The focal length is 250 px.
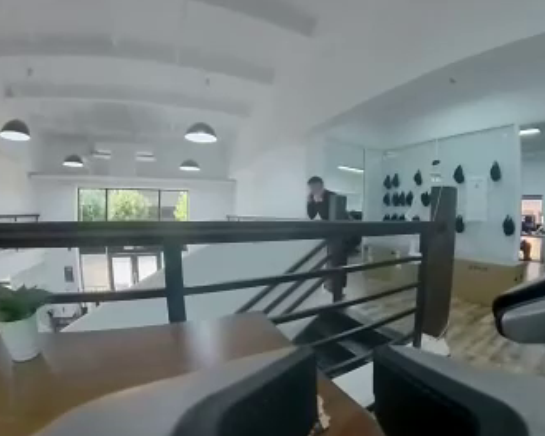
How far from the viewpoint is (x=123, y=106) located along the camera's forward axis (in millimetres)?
4761

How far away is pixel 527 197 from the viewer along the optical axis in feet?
11.899

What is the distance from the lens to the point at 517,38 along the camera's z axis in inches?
32.30

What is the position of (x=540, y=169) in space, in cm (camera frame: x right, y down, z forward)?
(558.5, -113.7, 330.6)

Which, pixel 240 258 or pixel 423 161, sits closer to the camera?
pixel 240 258

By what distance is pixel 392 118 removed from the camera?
3666 millimetres

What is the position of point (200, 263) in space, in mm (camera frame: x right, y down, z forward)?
(-632, 389, 2213)

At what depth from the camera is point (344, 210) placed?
107.97 inches

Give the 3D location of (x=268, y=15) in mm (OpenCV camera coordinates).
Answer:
(-199, -2609, 2803)

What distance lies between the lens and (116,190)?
5789 mm

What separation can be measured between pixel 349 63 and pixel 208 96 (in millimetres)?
3163

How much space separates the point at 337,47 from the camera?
99.84 inches

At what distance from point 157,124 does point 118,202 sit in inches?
80.08

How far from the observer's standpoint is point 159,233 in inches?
31.93

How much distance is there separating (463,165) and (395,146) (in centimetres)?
138.9

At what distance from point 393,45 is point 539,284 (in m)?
2.409

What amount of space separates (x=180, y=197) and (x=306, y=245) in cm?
456.5

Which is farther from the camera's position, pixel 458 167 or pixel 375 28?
pixel 458 167

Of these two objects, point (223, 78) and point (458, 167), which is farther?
point (223, 78)

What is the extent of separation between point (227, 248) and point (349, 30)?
268.2 cm

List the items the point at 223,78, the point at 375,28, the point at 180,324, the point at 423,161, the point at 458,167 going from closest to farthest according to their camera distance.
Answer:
the point at 180,324, the point at 375,28, the point at 458,167, the point at 423,161, the point at 223,78

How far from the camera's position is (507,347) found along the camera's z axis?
4.083ft

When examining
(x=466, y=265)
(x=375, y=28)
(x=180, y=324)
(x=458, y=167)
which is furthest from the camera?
(x=458, y=167)
